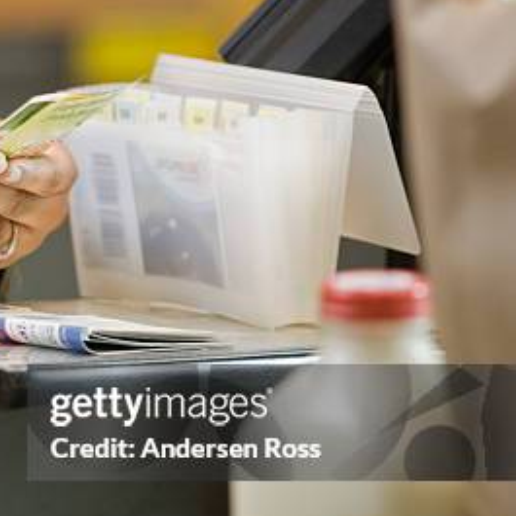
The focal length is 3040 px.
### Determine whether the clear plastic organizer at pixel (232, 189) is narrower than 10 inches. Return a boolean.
true

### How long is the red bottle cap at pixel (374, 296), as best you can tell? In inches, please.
Roughly 1.7 inches.

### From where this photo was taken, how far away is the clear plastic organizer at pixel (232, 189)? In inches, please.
The clear plastic organizer at pixel (232, 189) sits about 73.9 inches away.

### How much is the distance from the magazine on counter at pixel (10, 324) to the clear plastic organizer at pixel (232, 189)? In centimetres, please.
I'd say 24.9 centimetres.

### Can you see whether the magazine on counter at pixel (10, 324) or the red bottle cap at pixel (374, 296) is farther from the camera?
I'd go with the magazine on counter.

